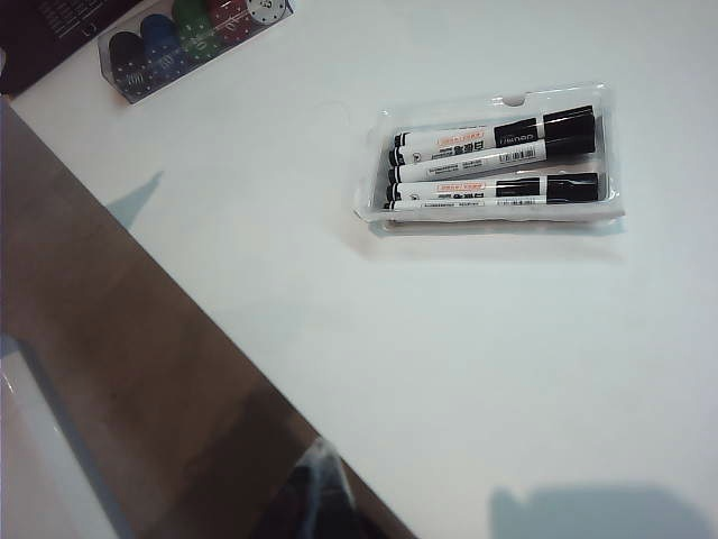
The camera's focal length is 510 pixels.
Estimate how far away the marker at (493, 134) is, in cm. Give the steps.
Actual size ≈ 14.2 cm
Opposite edges: (390, 150), (594, 119)
Size in the image = √((594 − 390)² + (150 − 119)²) = 206 px
Depth = focal length × actual size / size in the image = 510 × 14.2 / 206 = 35.2 cm
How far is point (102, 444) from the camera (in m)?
0.37
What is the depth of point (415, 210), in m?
0.36
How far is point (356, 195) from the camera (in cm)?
36.9
